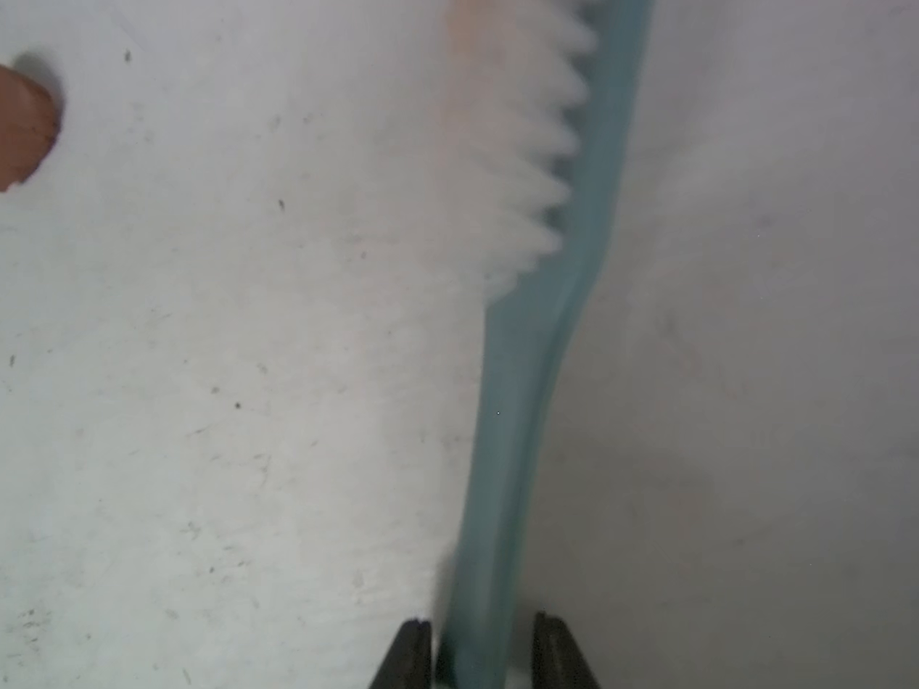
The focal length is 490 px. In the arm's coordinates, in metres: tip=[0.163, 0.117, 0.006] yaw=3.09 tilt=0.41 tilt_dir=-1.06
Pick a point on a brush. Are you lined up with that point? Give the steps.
Brush: pixel (518, 419)
Spot straight below the gripper: (471, 648)
Error right in the picture: about 0.008 m
Error up in the picture: about 0.042 m
Picture right, in the arm's axes = (cos(yaw), sin(yaw)) = (cos(3.09), sin(3.09)) = (-0.999, 0.052)
Picture up, in the arm's axes = (-sin(yaw), cos(yaw)) = (-0.052, -0.999)
Move = error right * picture right + error up * picture up = 0.008 * (-0.999, 0.052) + 0.042 * (-0.052, -0.999) = (-0.010, -0.042) m
New position = tip + move = (0.163, 0.117) + (-0.010, -0.042) = (0.153, 0.075) m
Distance to move = sqrt((-0.010)^2 + (-0.042)^2) = 0.043 m
Lined up (within 0.02 m)? 0.043 >= 0.02, so no
